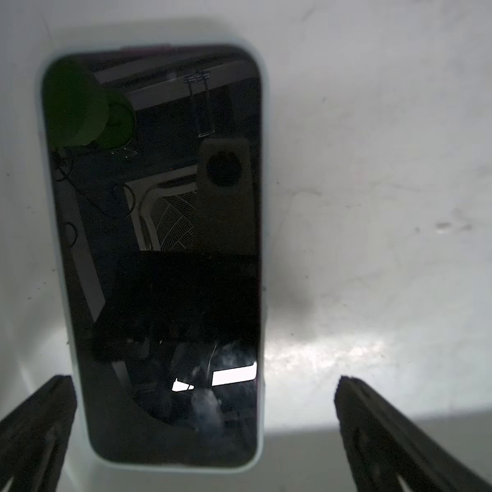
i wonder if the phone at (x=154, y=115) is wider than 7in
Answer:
no
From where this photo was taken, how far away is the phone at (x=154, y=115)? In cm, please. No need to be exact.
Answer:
9cm
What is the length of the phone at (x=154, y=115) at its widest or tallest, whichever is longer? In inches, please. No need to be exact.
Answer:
6in
